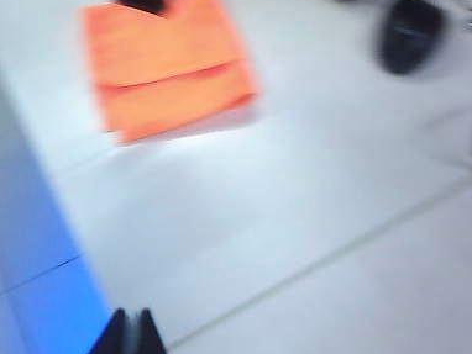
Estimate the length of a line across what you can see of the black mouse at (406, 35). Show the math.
True size: about 5.4 cm
Opposite edges: (385, 25), (436, 50)
Size in the image = sqrt((436 - 385)^2 + (50 - 25)^2) = 57 px
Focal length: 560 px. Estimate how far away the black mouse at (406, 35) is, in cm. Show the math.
Distance from the camera = focal length * true size / size in the image = 560 * 5.4 / 57 = 53.1 cm
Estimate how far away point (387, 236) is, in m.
0.460
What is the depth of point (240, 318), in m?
0.421
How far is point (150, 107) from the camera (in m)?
0.533
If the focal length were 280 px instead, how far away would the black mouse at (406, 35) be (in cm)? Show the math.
Distance from the camera = focal length * true size / size in the image = 280 * 5.4 / 57 = 26.5 cm
